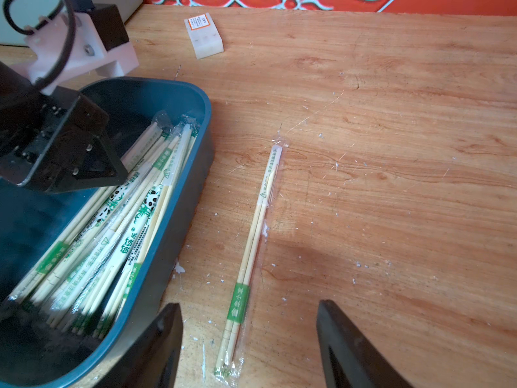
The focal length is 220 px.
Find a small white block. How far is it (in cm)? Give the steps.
Pixel: (203, 33)
Opposite edges: (190, 40), (217, 31)
Size in pixels = sqrt((217 - 190)^2 + (40 - 31)^2) = 28 px
True size: about 4.8 cm
Distance = focal length * true size / size in pixels = 220 * 4.8 / 28 = 37.7 cm
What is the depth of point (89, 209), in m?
0.232
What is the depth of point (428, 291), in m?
0.179
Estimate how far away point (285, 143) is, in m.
0.264
